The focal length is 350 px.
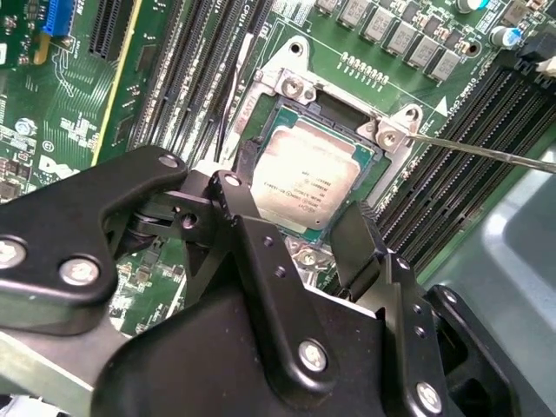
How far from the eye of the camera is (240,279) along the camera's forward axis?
85 millimetres

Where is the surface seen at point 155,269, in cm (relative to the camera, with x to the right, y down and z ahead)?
(-6.7, 3.5, 18.9)

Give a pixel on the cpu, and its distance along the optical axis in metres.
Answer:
(300, 174), 0.152 metres

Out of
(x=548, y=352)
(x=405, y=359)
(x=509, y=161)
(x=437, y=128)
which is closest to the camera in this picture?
(x=405, y=359)

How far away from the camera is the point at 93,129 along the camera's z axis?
0.153m

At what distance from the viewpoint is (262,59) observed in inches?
5.41

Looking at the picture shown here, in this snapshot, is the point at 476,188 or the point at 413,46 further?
the point at 476,188

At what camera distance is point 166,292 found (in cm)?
19.6

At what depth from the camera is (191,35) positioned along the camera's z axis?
0.434 ft

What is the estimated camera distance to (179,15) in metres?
0.129

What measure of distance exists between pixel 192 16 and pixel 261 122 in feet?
0.156

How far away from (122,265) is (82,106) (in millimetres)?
86

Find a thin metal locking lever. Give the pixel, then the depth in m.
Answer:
(486, 152), 0.105 m

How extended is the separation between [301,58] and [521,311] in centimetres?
13.2

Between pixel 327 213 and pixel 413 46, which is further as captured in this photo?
pixel 327 213

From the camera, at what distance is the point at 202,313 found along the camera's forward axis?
0.069 meters

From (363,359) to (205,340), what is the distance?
0.122ft

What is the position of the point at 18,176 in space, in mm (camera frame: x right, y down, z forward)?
(-124, -14, 164)

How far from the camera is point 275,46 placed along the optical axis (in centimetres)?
13.5
